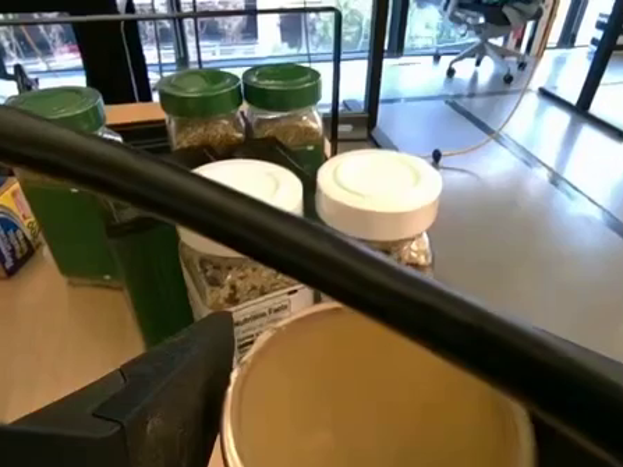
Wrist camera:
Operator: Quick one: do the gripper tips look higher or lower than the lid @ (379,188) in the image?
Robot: Lower.
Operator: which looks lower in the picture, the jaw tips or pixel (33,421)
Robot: Pixel (33,421).
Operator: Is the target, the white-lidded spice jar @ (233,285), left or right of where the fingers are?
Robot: Left.
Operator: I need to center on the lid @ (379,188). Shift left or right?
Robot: Right.
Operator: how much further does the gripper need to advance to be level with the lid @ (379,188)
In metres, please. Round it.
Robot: About 0.06 m.
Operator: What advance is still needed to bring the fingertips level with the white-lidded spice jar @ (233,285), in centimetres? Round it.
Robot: About 4 cm.
